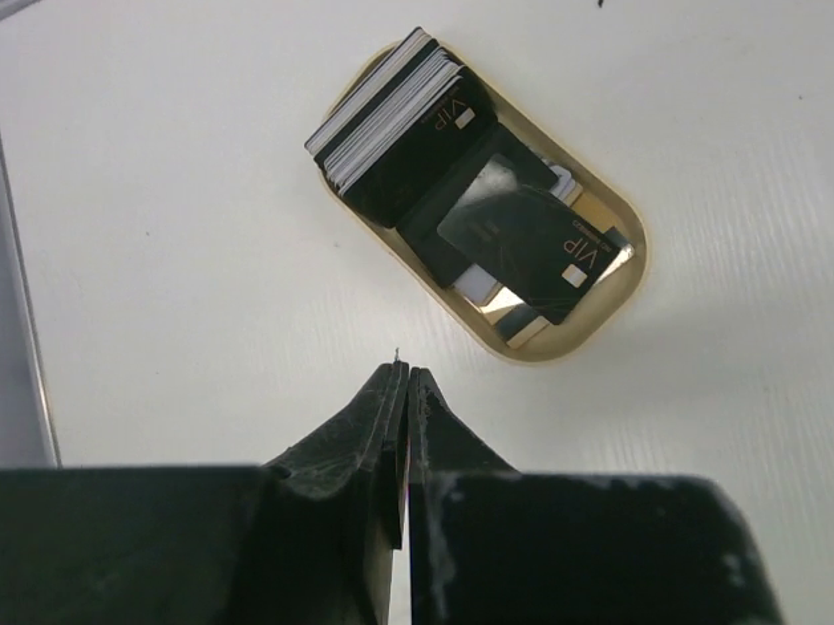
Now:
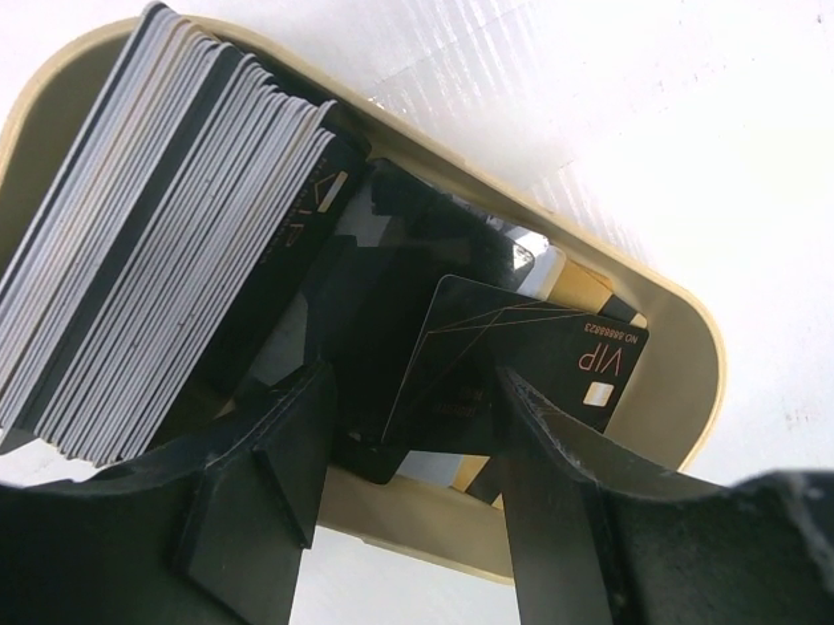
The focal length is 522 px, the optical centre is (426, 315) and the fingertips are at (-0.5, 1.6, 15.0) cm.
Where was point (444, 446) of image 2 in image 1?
[471, 254]
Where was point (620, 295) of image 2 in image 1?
[619, 229]
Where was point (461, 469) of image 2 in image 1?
[491, 295]
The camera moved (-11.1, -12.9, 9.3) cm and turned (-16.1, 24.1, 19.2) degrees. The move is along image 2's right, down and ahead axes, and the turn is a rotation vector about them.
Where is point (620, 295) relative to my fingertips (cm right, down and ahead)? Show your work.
Match in image 1: (619, 229)
Lens distortion: small
With the camera's turn undone = (619, 229) rotated by (16.1, -24.1, -19.2) degrees = (335, 50)
Disparity in x = 335 - 620 = -285 px
Pixels from centre = 335 - 426 = -91 px
Depth = (focal length × move right - pixels from centre × move ahead) / disparity = (522 × (-11.1) - (-91) × 9.3) / (-285) = (-5794.2 - (-846.3)) / (-285) = -4947.9 / (-285) = 17.4 cm
Right of the camera = (x - centre x) × depth / focal length = (620 - 426) × 17.4 / 522 = 6.5 cm
Down from the camera = (y - centre y) × depth / focal length = (295 - 315) × 17.4 / 522 = -0.7 cm
Offset = (right, down, depth) - fingertips = (6.5, -0.7, 17.4) - (-0.5, 1.6, 15.0) = (7.0, -2.3, 2.4) cm
Would the fingertips close on that exact spot? no
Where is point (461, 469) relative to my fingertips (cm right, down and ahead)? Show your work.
Match in image 1: (491, 295)
Lens distortion: small
With the camera's turn undone = (491, 295) rotated by (16.1, -24.1, -19.2) degrees = (228, 156)
Disparity in y = 156 - 469 = -313 px
Pixels from centre = 156 - 315 = -159 px
Depth = (focal length × move down - pixels from centre × move ahead) / disparity = (522 × (-12.9) - (-159) × 9.3) / (-313) = (-6733.8 - (-1478.7)) / (-313) = -5255.1 / (-313) = 16.8 cm
Right of the camera = (x - centre x) × depth / focal length = (461 - 426) × 16.8 / 522 = 1.1 cm
Down from the camera = (y - centre y) × depth / focal length = (469 - 315) × 16.8 / 522 = 5.0 cm
Offset = (right, down, depth) - fingertips = (1.1, 5.0, 16.8) - (-0.5, 1.6, 15.0) = (1.6, 3.4, 1.8) cm
Would the fingertips close on that exact spot? no
